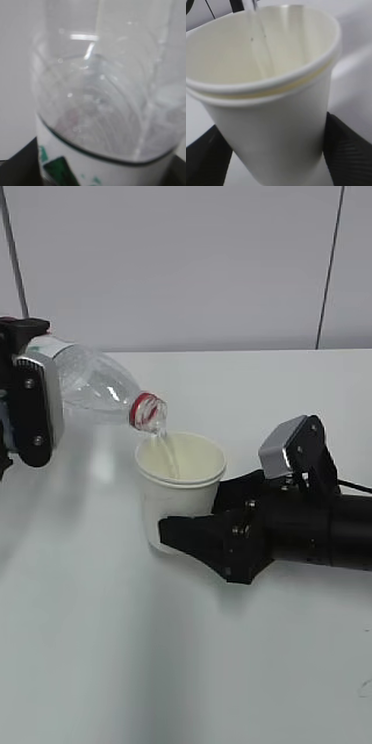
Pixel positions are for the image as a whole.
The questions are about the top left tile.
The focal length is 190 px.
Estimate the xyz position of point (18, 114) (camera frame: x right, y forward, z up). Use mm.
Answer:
(-115, 298, -32)

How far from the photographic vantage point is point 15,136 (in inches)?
12.42

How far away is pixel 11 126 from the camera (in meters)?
0.307

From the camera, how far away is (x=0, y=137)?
0.313m

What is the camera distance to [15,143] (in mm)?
322

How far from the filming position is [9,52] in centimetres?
25.8

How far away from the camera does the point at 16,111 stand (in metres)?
0.296

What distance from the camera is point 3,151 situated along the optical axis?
32.3cm

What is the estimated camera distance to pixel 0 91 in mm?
281

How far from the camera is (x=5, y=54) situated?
0.851 feet
